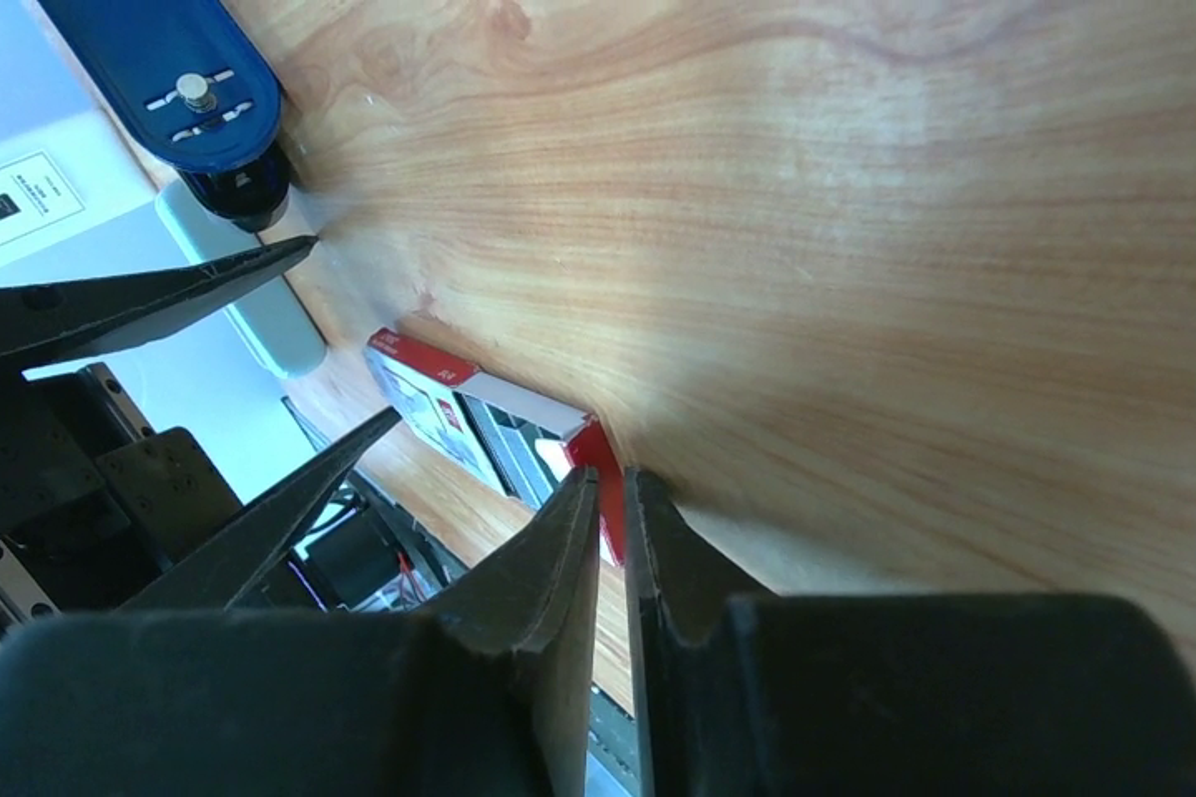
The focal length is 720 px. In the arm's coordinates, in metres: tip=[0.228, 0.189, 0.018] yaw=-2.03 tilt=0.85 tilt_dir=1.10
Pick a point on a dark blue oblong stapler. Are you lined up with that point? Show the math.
Dark blue oblong stapler: pixel (170, 58)
Spot straight below the gripper: (619, 457)
Offset right in the picture: about -0.144 m
Offset up in the picture: about 0.046 m
Picture right, in the arm's axes = (cos(yaw), sin(yaw)) = (cos(-2.03), sin(-2.03)) = (-0.443, -0.896)
Picture up, in the arm's axes = (-sin(yaw), cos(yaw)) = (0.896, -0.443)
Move = offset right * picture right + offset up * picture up = -0.144 * (-0.443, -0.896) + 0.046 * (0.896, -0.443) = (0.105, 0.109) m
Goal = tip + move = (0.228, 0.189) + (0.105, 0.109) = (0.333, 0.298) m
Distance to move = sqrt(0.105^2 + 0.109^2) = 0.151 m
Lined up (within 0.02 m)? 0.151 >= 0.02, so no
